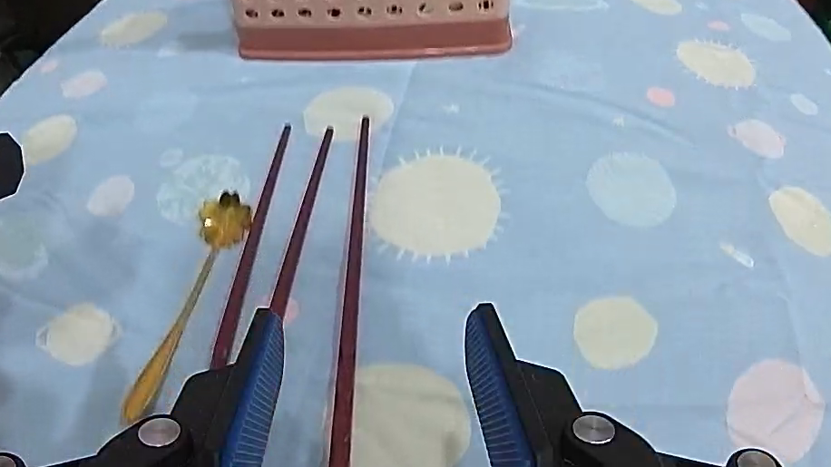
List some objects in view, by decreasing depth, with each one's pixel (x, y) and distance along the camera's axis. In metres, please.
- gold flower spoon: [226, 220], 0.260 m
- dark red chopstick: [222, 347], 0.217 m

